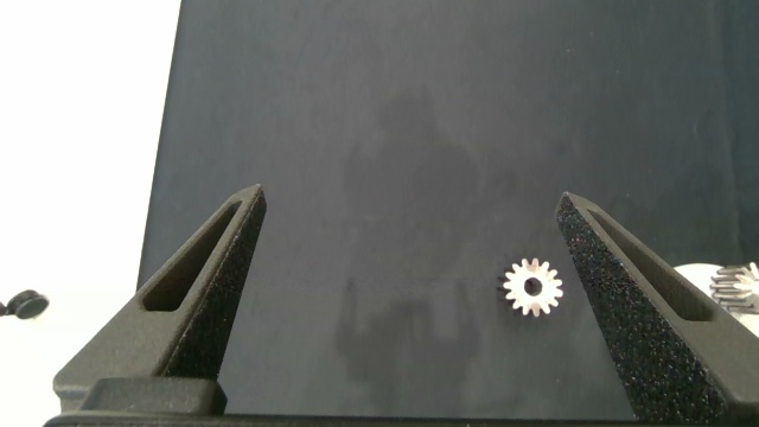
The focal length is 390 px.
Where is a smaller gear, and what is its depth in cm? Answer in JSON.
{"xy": [534, 284], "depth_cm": 37.6}
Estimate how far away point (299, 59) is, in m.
0.44
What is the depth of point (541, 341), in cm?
36.4
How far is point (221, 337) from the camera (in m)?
0.09
